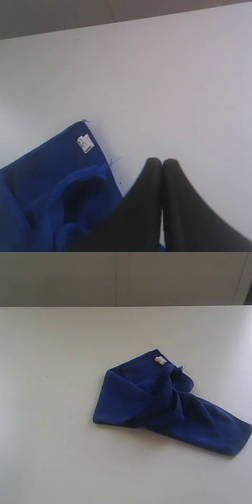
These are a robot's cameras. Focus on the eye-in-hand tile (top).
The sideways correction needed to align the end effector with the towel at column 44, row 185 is 161 millimetres to the left.
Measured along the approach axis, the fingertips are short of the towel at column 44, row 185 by 229 millimetres.
